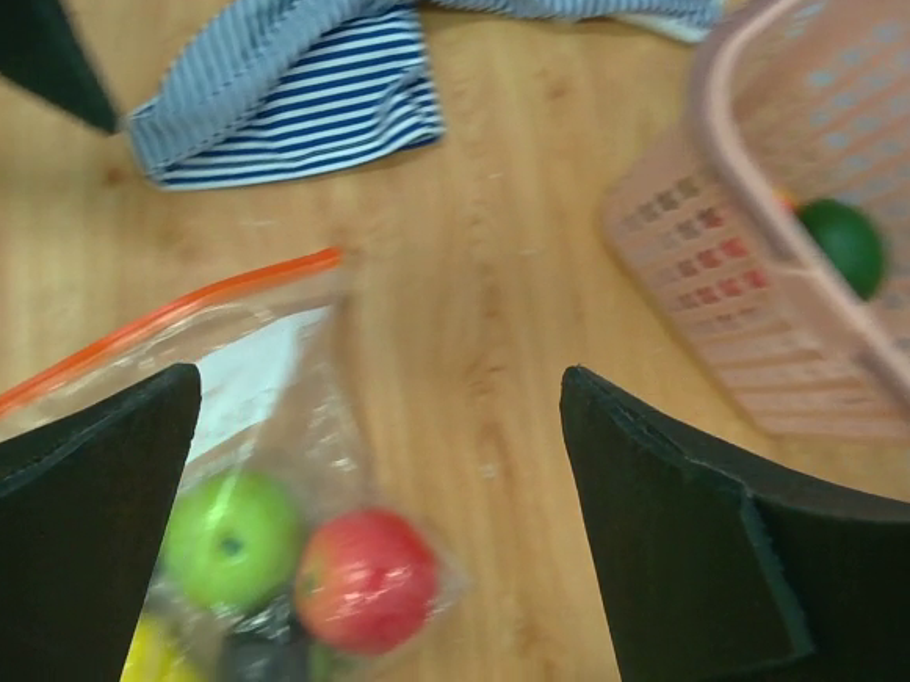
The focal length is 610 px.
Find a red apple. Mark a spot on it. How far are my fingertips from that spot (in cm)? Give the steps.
Where the fingertips would meet: pixel (377, 382), depth ~ 14.9 cm
Red apple: pixel (368, 580), depth ~ 32.8 cm
Ahead = object depth - fingertip depth = 32.8 - 14.9 = 17.9 cm
Right of the fingertips ~ -1.3 cm
Down from the fingertips ~ 13.1 cm
Distance = sqrt(ahead**2 + right**2 + down**2) = sqrt(17.9**2 + (-1.3)**2 + 13.1**2) = 22.2 cm
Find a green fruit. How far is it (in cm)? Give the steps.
Position in the image: (232, 544)
Opposite edges: (216, 607), (250, 473)
Size in the image = sqrt((250 - 216)**2 + (607 - 473)**2) = 138 px
Actual size ~ 7.1 cm
Depth = focal length * actual size / size in the image = 610 * 7.1 / 138 = 31.4 cm
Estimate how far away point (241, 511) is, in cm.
32.8
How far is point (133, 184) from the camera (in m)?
0.425
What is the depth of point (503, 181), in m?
0.476
